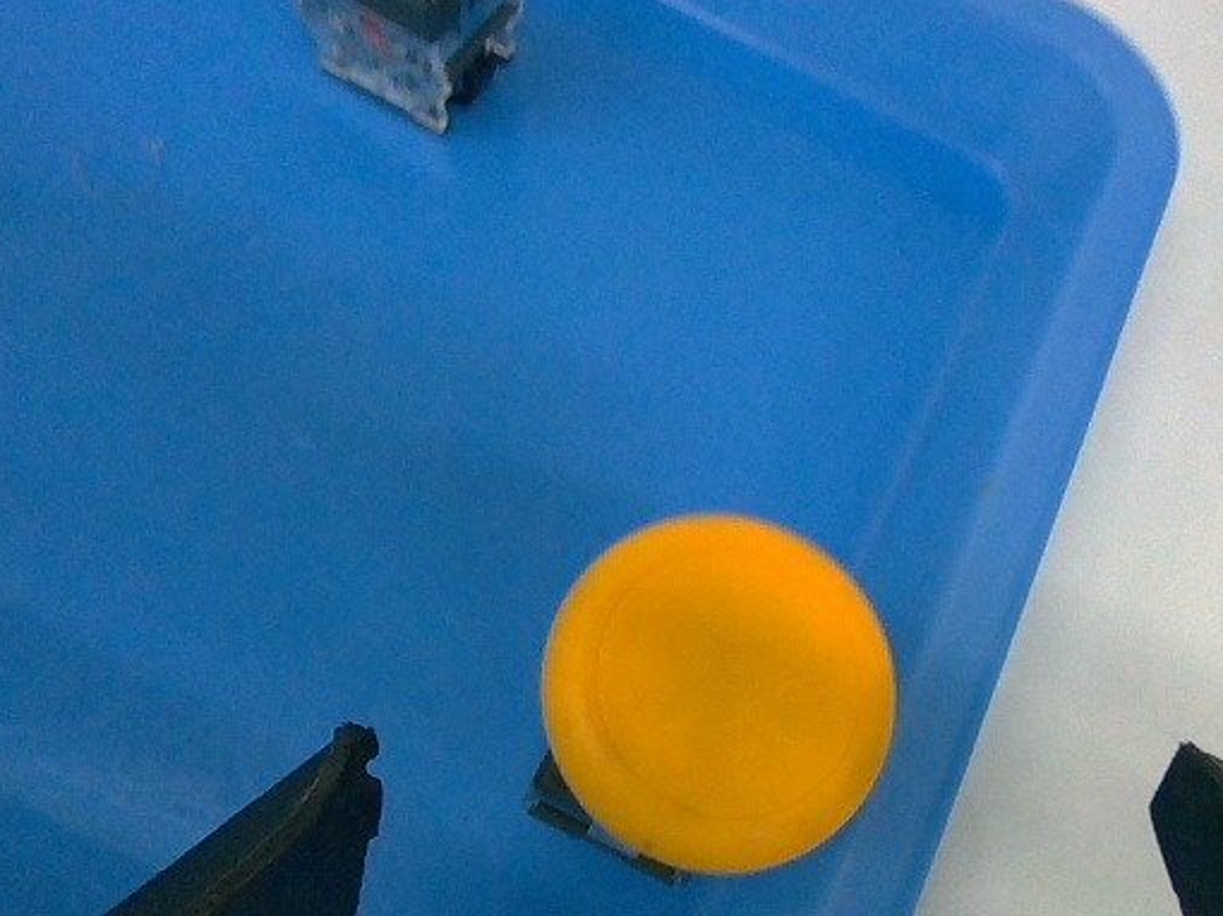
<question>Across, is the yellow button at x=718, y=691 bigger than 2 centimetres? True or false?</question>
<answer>true</answer>
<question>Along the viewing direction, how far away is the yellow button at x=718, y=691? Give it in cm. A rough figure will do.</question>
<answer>10 centimetres</answer>
